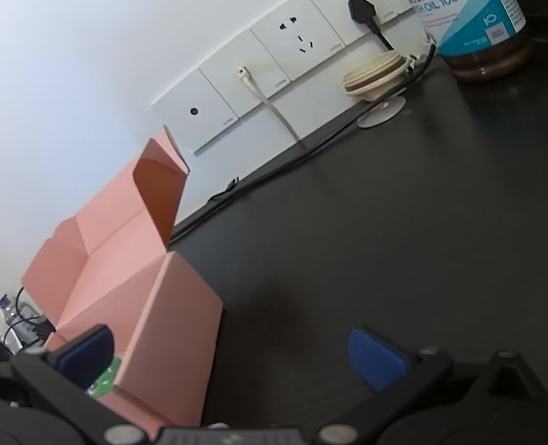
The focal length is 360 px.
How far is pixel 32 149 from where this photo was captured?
496mm

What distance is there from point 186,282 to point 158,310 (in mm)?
40

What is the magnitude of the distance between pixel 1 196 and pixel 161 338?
0.58 metres

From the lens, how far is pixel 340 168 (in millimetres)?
322

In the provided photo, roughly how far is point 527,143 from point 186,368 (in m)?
0.24

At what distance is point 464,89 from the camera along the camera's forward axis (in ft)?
0.92

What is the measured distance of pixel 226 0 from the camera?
39.3 centimetres

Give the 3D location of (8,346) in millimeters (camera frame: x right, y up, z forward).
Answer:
(-605, -282, 636)

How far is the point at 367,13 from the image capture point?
0.37 meters

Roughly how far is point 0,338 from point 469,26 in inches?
39.05

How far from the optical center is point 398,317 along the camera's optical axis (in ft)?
0.51

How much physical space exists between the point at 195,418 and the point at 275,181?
27.7 centimetres

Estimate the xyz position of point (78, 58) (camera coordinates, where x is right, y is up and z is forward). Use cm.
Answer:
(-27.1, 24.2, 42.7)

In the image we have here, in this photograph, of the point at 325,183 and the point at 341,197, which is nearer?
the point at 341,197

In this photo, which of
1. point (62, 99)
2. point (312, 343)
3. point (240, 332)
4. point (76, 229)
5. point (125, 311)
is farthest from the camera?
point (62, 99)

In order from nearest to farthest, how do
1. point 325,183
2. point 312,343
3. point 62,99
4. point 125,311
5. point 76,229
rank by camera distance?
1. point 312,343
2. point 125,311
3. point 325,183
4. point 76,229
5. point 62,99

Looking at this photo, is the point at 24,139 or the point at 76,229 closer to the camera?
the point at 76,229

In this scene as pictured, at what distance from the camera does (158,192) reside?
0.26 m

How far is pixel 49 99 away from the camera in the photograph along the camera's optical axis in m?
0.46

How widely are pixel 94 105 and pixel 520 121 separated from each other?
51.1 centimetres

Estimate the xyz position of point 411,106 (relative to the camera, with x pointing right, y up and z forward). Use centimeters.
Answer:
(13.6, 11.4, 32.7)

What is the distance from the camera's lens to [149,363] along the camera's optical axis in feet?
0.54
